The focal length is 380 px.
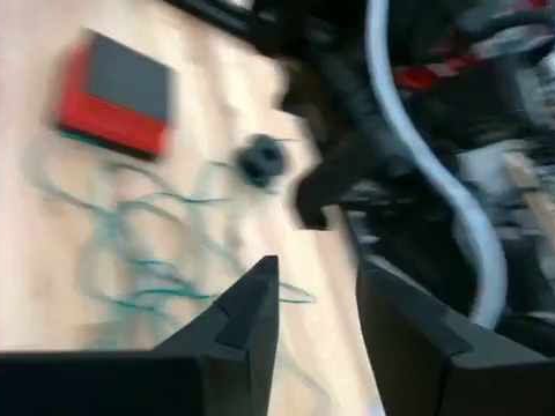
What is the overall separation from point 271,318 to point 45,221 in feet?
0.997

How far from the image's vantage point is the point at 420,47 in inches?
8.47

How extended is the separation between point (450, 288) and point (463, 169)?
0.233 ft

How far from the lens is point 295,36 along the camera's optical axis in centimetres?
25.6

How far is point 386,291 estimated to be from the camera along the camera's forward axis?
8.2 cm

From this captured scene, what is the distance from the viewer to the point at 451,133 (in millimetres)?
204

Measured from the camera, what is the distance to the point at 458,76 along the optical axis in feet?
0.654

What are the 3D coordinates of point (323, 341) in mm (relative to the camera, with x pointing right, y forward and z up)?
(56, 452, -162)

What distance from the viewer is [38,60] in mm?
388

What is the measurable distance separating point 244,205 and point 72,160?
0.661 feet

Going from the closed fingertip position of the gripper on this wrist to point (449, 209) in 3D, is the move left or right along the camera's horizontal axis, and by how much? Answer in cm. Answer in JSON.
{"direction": "right", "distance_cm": 7.4}

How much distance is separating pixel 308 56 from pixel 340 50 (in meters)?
0.023

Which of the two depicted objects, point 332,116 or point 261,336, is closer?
point 261,336

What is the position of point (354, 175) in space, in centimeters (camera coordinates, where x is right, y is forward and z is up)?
(3.1, 14.9, 1.3)

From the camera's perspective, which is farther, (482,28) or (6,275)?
(6,275)

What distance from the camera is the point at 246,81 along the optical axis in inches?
25.08

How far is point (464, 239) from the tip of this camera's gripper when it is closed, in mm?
112

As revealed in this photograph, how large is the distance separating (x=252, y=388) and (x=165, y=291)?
312 mm

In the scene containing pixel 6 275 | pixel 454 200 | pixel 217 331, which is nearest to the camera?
pixel 217 331

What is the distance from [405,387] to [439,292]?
13.4 cm

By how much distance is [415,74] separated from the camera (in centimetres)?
22.0

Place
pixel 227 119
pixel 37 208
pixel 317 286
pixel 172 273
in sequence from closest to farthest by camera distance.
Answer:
pixel 37 208
pixel 172 273
pixel 317 286
pixel 227 119

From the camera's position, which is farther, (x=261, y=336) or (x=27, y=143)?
(x=27, y=143)

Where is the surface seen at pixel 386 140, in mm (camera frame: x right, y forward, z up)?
(42, 144, 26)

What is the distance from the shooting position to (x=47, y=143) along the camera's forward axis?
1.146ft

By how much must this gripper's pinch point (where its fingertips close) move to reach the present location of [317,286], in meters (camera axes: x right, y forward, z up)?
(0.040, 0.387, -0.085)

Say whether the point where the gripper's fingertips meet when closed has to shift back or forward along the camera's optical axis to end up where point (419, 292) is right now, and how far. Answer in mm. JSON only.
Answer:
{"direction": "back", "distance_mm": 27}
